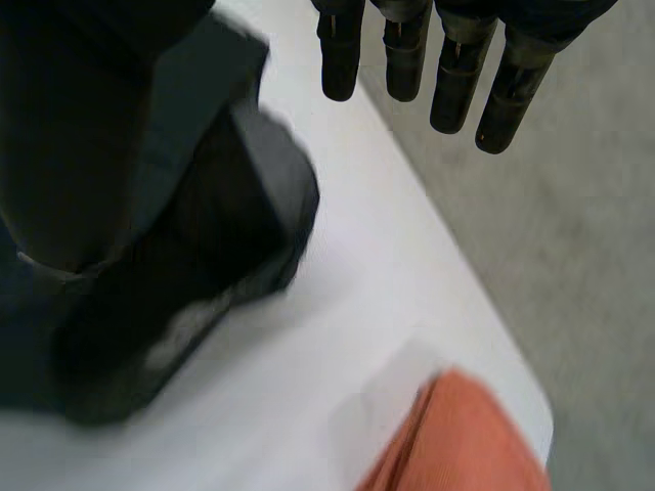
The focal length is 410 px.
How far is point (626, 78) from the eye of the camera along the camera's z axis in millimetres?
509

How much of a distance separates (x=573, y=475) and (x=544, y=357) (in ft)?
0.663

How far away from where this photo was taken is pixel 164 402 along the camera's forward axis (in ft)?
0.803

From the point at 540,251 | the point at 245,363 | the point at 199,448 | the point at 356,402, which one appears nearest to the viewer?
the point at 199,448

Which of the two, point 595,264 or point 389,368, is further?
point 595,264

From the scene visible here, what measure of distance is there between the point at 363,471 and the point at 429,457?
53 mm

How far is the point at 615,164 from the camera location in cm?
53.4

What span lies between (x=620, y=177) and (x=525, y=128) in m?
0.140

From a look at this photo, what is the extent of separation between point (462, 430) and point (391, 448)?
6.2 cm

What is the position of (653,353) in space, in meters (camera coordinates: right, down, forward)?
(0.456, 0.154, 0.553)

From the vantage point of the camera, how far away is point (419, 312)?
490 mm

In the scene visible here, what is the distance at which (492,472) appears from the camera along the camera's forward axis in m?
0.332

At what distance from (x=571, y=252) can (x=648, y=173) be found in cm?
13.7

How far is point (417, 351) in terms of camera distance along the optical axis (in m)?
0.449

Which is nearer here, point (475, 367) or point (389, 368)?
point (389, 368)

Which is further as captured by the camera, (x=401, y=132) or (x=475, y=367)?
(x=401, y=132)

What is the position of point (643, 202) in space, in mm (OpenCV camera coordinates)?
(420, -53, 525)

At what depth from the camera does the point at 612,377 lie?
0.588 m

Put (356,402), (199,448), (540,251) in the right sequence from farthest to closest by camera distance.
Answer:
(540,251)
(356,402)
(199,448)

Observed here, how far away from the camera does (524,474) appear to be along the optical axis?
37.2 centimetres

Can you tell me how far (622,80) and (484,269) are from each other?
0.319 metres

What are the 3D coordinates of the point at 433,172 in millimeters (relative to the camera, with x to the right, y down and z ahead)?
(185, -118, 683)

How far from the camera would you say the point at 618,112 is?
1.709ft
